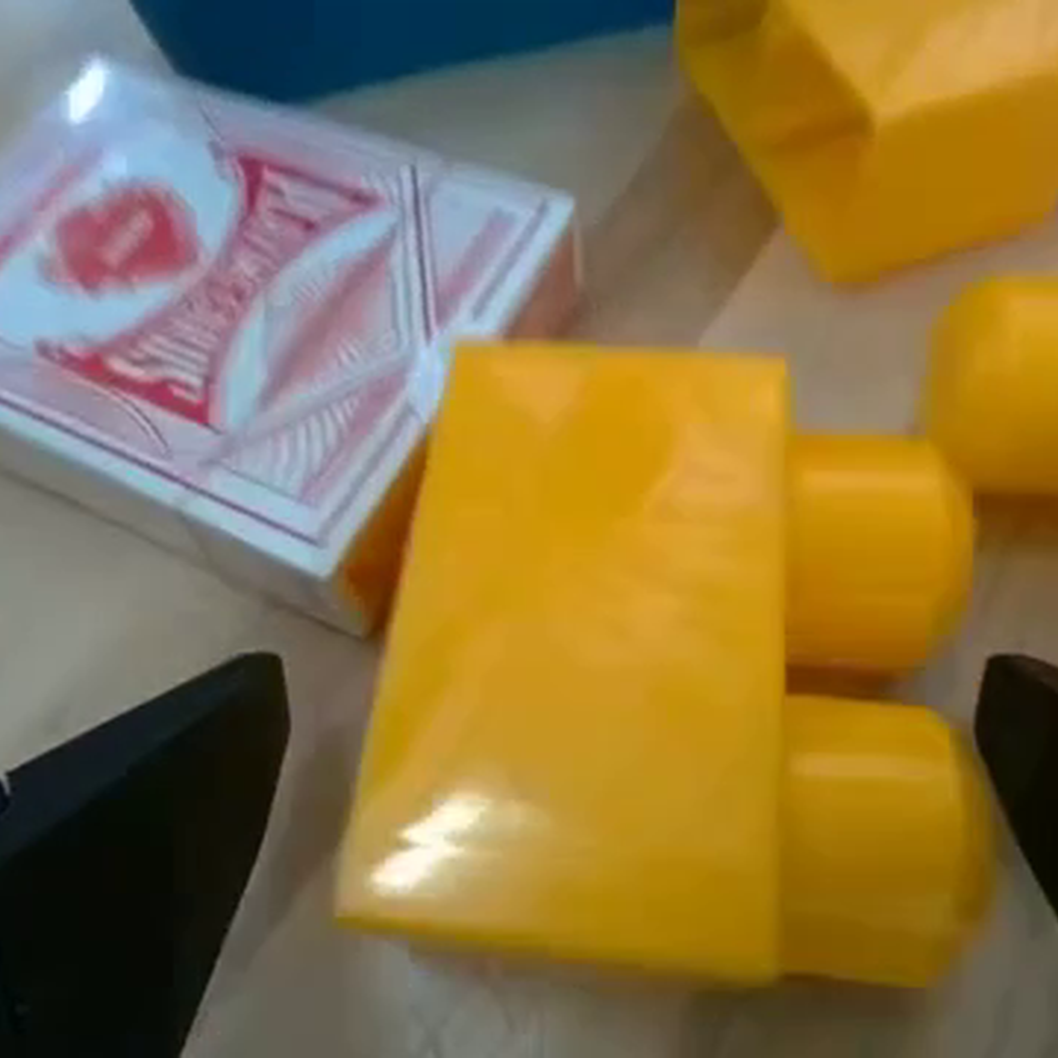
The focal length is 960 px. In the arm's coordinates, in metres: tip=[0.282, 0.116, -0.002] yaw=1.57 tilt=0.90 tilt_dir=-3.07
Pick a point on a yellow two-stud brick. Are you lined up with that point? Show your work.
Yellow two-stud brick: pixel (609, 692)
Where the gripper would land if it went straight down: (643, 704)
Offset right in the picture: about -0.003 m
Offset up in the picture: about -0.007 m
Picture right, in the arm's axes = (cos(yaw), sin(yaw)) = (cos(1.57), sin(1.57)) = (0.001, 1.000)
Picture up, in the arm's axes = (-sin(yaw), cos(yaw)) = (-1.000, 0.001)
Move = offset right * picture right + offset up * picture up = -0.003 * (0.001, 1.000) + (-0.007) * (-1.000, 0.001) = (0.007, -0.003) m
Target = tip + move = (0.282, 0.116) + (0.007, -0.003) = (0.289, 0.113) m
Length of the move = sqrt(0.007^2 + (-0.003)^2) = 0.008 m
Lined up (within 0.02 m)? 0.008 < 0.02, so yes
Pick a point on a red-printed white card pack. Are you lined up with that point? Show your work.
Red-printed white card pack: pixel (213, 324)
Where the gripper would land if it went straight down: (643, 704)
Offset right in the picture: about -0.054 m
Offset up in the picture: about 0.050 m
Picture right, in the arm's axes = (cos(yaw), sin(yaw)) = (cos(1.57), sin(1.57)) = (0.001, 1.000)
Picture up, in the arm's axes = (-sin(yaw), cos(yaw)) = (-1.000, 0.001)
Move = offset right * picture right + offset up * picture up = -0.054 * (0.001, 1.000) + 0.050 * (-1.000, 0.001) = (-0.050, -0.054) m
Target = tip + move = (0.282, 0.116) + (-0.050, -0.054) = (0.232, 0.062) m
Length of the move = sqrt((-0.050)^2 + (-0.054)^2) = 0.074 m
Lined up (within 0.02 m)? 0.074 >= 0.02, so no
